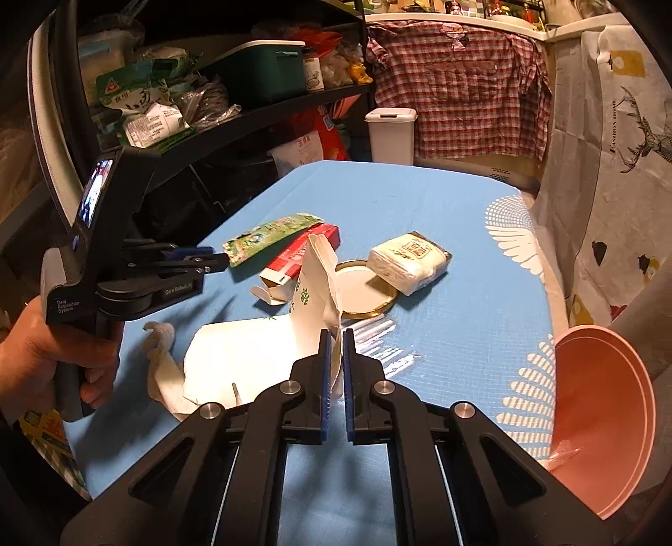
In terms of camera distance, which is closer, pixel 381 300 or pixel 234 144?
pixel 381 300

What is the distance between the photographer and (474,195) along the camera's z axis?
0.376m

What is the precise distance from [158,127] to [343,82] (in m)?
0.902

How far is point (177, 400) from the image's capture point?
0.149 metres

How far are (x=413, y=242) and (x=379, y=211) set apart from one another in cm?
12.6

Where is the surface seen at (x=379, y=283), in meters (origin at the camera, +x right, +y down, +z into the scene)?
(0.044, 0.008, 0.259)

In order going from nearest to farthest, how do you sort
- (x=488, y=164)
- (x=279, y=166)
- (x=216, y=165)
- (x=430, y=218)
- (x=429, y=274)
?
1. (x=429, y=274)
2. (x=430, y=218)
3. (x=216, y=165)
4. (x=279, y=166)
5. (x=488, y=164)

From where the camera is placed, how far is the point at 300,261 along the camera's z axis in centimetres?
26.1

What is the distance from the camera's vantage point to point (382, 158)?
3.227 feet

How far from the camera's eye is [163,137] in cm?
28.9

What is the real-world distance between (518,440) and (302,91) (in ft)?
2.689

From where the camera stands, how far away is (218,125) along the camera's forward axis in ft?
1.131

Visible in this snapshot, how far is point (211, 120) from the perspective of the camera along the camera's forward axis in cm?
38.5

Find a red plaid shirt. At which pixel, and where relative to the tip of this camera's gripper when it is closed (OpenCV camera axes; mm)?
(458, 93), offset (523, -817, 677)

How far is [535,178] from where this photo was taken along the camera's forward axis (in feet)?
3.014

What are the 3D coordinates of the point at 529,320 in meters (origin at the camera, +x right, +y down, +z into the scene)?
(0.187, 0.044, 0.194)

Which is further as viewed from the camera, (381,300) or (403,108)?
(403,108)

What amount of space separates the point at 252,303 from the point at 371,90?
1141 millimetres
